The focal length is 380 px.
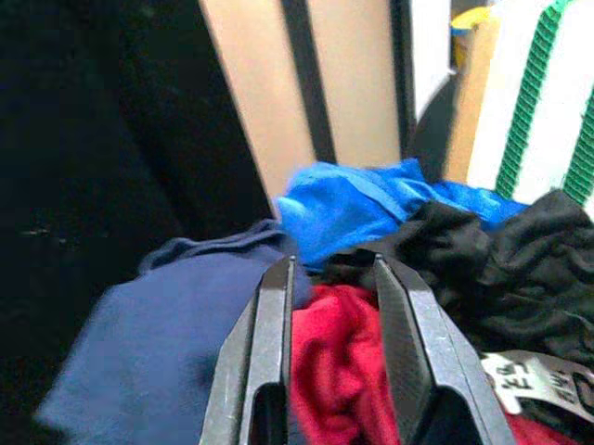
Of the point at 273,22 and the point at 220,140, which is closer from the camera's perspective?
the point at 220,140

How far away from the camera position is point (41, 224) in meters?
0.312

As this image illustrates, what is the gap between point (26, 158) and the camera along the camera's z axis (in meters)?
0.294

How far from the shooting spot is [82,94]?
1.030 ft

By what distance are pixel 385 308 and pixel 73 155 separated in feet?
1.044

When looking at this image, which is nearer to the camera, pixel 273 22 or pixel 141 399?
pixel 141 399

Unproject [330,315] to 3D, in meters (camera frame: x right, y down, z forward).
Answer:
(0.013, 0.037, 0.143)

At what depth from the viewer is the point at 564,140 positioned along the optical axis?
0.233m

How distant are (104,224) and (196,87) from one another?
16.6cm

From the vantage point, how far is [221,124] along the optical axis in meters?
0.424

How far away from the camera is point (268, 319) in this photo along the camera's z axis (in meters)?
0.078

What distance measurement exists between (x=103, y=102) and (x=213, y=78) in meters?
0.121

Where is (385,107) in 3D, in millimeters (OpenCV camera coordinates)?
(237, -298, 1009)

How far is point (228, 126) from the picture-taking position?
0.431 metres

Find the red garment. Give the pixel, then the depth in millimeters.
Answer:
[338,389], 128 millimeters

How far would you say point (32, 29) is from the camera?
0.911 feet

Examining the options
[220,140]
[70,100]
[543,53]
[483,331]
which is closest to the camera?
[483,331]

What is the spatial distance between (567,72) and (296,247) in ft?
0.644
